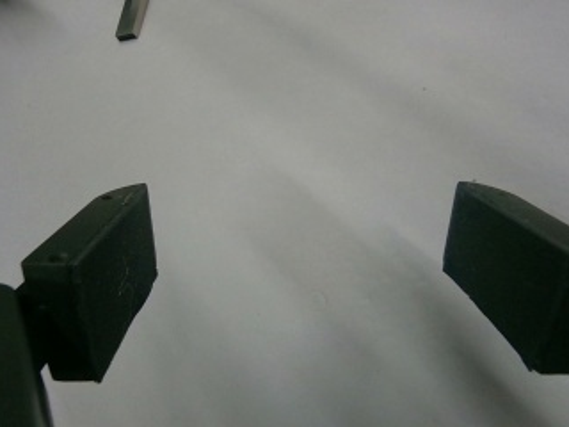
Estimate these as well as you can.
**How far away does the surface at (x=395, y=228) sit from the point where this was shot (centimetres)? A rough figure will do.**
Approx. 13 cm.

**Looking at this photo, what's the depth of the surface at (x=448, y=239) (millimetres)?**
Approx. 101 mm.

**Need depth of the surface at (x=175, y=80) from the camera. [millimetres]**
Approx. 191 mm.

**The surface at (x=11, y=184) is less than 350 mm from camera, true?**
Yes.

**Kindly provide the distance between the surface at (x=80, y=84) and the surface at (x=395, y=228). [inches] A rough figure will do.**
Approx. 7 in.

